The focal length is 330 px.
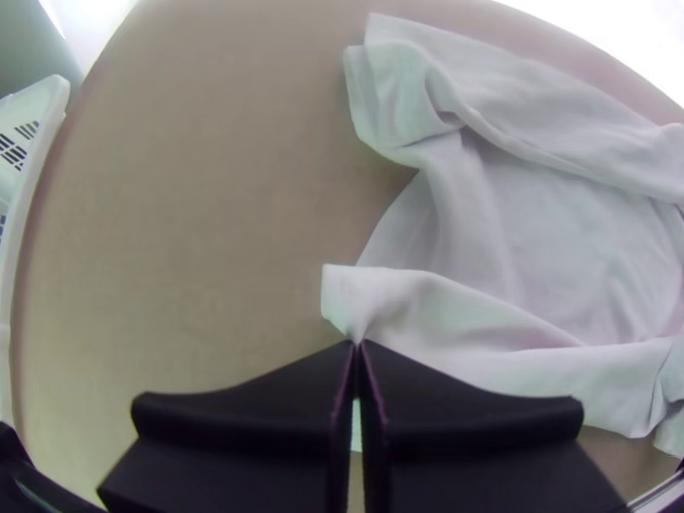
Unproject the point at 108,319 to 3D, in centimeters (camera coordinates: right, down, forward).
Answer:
(-15.1, 4.0, 17.0)

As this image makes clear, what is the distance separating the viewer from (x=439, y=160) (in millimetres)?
178

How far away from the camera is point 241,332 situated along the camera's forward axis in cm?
17.5

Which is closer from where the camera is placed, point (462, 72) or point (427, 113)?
point (427, 113)

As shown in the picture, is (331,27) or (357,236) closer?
(357,236)

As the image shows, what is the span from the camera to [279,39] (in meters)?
0.225

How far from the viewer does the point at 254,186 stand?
194 millimetres

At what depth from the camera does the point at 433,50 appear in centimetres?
21.3

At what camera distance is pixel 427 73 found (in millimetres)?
172

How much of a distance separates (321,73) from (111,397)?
0.270 m

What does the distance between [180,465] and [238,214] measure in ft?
0.553

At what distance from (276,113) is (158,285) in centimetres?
13.7

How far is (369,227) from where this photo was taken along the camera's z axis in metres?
0.192

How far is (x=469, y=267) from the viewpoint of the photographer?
0.178 m

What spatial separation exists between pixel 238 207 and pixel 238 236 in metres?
0.018

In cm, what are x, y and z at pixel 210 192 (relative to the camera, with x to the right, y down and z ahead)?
(-8.3, -4.0, 19.2)

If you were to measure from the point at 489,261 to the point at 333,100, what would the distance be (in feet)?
0.491

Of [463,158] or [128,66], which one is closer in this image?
[463,158]

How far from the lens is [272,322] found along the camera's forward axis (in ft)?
0.581

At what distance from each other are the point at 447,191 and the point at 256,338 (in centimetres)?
13.6

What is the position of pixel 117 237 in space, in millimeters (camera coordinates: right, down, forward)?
(-151, -13, 182)
